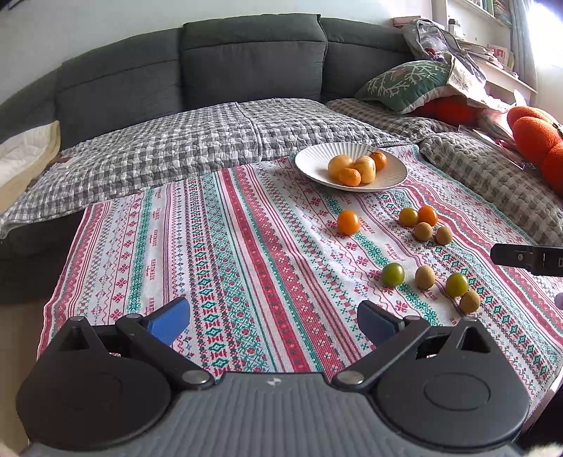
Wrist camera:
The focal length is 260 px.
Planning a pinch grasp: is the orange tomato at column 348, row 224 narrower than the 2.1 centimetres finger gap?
No.
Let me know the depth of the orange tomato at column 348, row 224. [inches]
14.0 inches.
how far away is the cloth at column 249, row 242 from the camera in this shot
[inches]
14.2 inches.
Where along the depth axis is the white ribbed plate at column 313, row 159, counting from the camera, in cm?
50.7 centimetres.
